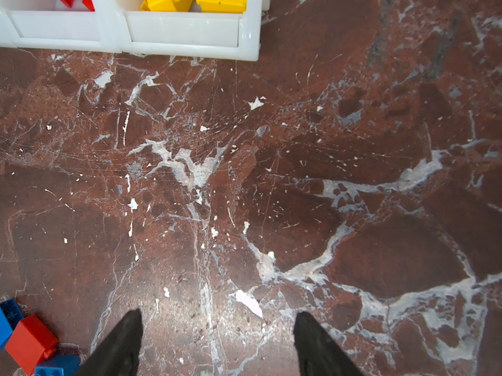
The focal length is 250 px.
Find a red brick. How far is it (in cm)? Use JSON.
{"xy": [30, 342], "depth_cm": 23.3}
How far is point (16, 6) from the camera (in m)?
0.229
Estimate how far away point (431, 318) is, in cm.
17.5
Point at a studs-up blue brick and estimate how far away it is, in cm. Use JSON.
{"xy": [52, 375], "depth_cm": 21.6}
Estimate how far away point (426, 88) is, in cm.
18.4
